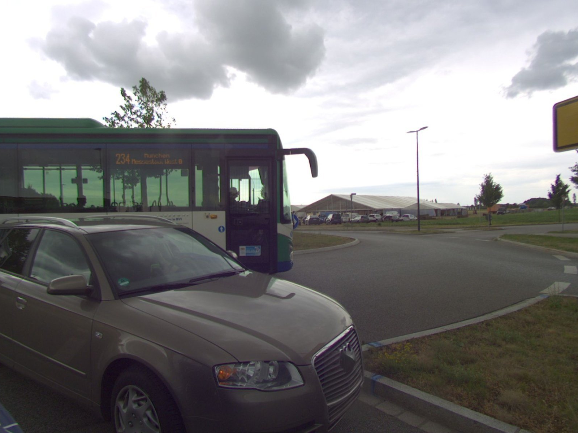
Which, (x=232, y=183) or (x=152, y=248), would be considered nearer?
(x=152, y=248)

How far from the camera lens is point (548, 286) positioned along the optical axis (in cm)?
718

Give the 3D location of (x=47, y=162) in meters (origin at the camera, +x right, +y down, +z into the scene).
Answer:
(-5.62, -1.23, 8.04)

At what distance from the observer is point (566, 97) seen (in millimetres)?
3490

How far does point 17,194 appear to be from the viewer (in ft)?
19.8

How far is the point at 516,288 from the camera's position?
6.84 m

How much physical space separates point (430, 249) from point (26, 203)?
13.5 meters

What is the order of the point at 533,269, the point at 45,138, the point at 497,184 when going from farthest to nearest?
1. the point at 497,184
2. the point at 533,269
3. the point at 45,138

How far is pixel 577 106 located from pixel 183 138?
18.0 ft

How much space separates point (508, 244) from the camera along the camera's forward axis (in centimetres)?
1736

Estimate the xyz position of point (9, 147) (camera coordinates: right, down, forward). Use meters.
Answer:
(-4.94, -1.19, 6.07)

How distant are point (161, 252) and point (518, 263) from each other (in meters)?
10.1

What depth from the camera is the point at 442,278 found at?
25.8 feet

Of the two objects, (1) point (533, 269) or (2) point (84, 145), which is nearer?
(2) point (84, 145)

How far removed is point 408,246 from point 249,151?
11.4 metres

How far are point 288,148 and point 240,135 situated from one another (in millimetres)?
922

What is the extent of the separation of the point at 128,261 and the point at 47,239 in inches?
56.0

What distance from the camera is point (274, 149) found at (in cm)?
658

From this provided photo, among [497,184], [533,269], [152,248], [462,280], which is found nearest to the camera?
[152,248]

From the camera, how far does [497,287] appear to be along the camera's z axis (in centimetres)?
707

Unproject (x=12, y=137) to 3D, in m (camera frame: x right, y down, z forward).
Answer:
(-4.89, -1.36, 6.06)

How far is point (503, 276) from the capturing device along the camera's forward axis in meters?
8.24
